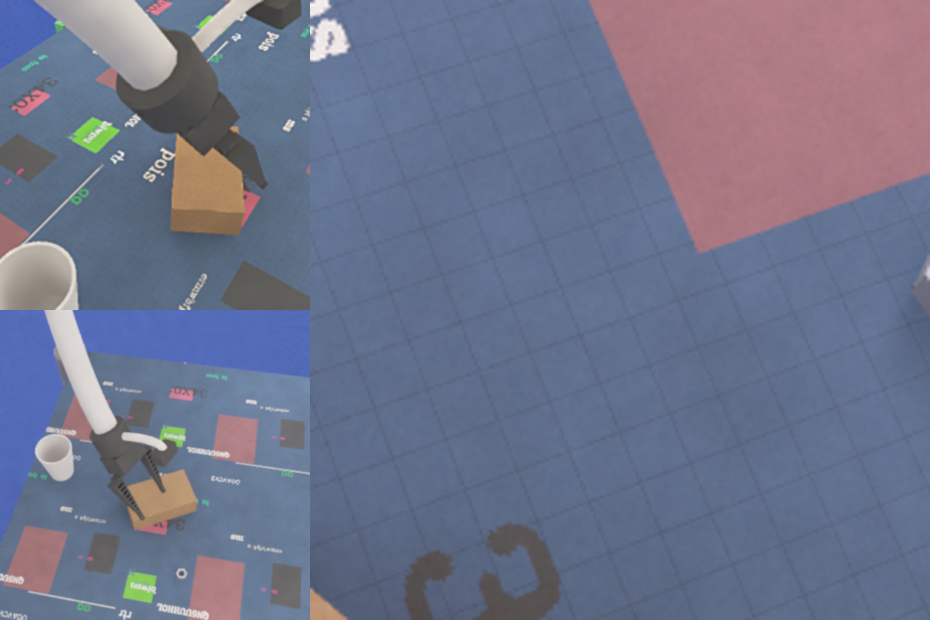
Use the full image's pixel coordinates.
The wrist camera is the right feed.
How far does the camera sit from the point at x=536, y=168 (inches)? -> ~10.7 in
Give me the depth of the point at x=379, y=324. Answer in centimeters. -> ~25.8 cm
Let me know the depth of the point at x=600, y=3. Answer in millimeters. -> ~285 mm
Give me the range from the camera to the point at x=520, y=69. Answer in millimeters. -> ~278 mm
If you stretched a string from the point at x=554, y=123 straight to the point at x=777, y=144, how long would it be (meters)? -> ~0.046 m
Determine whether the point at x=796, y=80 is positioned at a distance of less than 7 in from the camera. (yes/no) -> No
